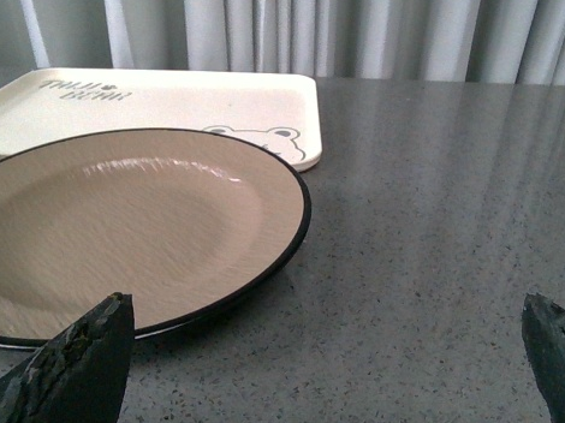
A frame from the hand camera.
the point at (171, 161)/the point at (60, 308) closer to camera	point at (60, 308)
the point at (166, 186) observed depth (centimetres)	35.4
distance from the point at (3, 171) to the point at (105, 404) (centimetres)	28.6
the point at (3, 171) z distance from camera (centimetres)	31.9
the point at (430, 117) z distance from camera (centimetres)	57.3
